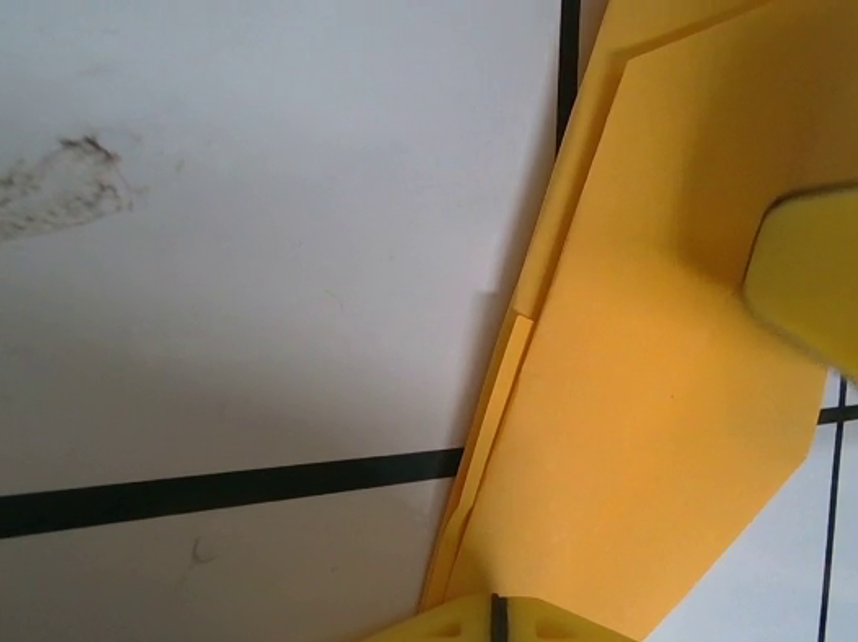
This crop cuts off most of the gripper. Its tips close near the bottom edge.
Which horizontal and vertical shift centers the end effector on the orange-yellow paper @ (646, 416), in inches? Move 1.0 in right and 0.8 in up.
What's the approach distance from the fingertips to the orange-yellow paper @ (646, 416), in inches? 1.1 in ahead.
